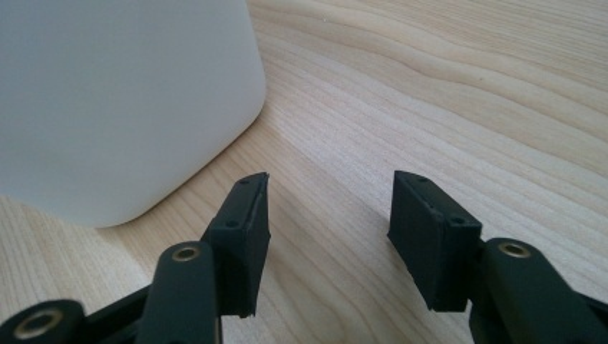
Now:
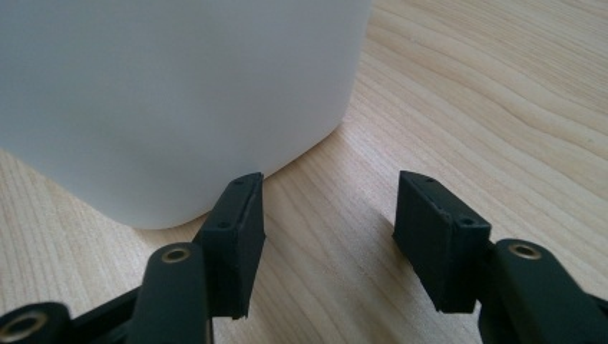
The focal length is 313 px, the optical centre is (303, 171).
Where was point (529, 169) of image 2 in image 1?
[424, 114]
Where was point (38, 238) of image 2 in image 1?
[12, 241]
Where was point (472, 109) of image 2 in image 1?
[375, 71]
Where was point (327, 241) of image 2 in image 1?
hidden
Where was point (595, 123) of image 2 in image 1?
[488, 63]
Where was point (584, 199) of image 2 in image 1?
[471, 132]
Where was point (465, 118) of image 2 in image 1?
[368, 80]
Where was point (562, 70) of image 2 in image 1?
[462, 21]
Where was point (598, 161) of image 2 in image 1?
[487, 96]
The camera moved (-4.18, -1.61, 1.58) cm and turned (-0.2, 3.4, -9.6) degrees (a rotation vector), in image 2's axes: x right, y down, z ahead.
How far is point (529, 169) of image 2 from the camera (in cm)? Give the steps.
In image 1: (424, 114)
Lens distortion: small
Corrected for the turn = (424, 114) rotated by (0.2, -3.4, 9.6) degrees = (411, 133)
Disparity in x = 411 - 529 = -118 px
Pixels from centre = 411 - 303 = 108 px
Depth = (focal length * move right - pixels from centre * move ahead) / disparity = (313 * (-4.18) - 108 * 1.58) / (-118) = (-1308.34 - 170.64) / (-118) = -1478.98 / (-118) = 12.5 cm
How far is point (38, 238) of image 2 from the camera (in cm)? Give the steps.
In image 1: (12, 241)
Lens distortion: small
Corrected for the turn = (12, 241) rotated by (0.2, -3.4, 9.6) degrees = (-33, 190)
Disparity in x = -33 - 38 = -71 px
Pixels from centre = -33 - 303 = -336 px
Depth = (focal length * move right - pixels from centre * move ahead) / disparity = (313 * (-4.18) - (-336) * 1.58) / (-71) = (-1308.34 - (-530.88)) / (-71) = -777.46 / (-71) = 11.0 cm
